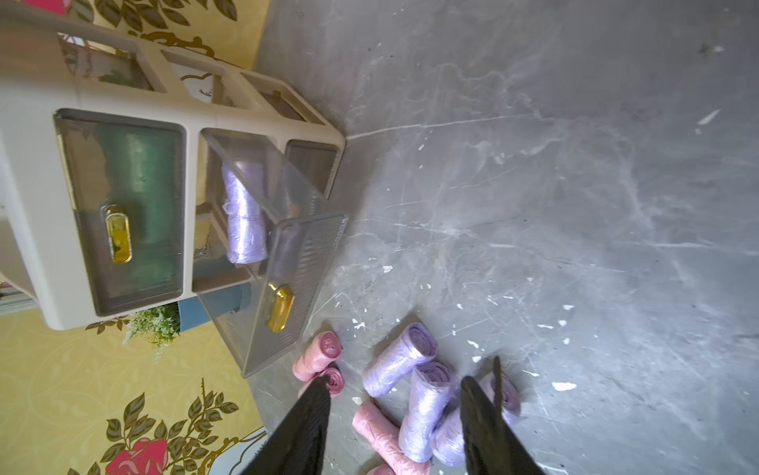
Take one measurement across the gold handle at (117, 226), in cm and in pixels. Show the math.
Actual size ≈ 5.1 cm
Opposite edges: (114, 205), (124, 263)
Size in the image = √((124 − 114)² + (263 − 205)²) = 59 px
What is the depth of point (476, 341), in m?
0.254
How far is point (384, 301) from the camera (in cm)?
32.6
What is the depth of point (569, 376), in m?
0.208
